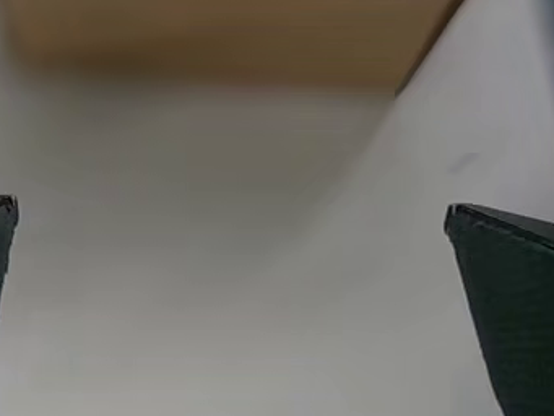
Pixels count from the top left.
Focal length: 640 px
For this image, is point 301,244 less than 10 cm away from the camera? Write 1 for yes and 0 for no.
0
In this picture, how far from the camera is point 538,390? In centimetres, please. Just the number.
8.2
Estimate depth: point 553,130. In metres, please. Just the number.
0.237
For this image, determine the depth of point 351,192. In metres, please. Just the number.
0.211
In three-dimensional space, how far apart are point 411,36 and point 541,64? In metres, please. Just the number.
0.067
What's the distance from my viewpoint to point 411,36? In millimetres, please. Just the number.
209
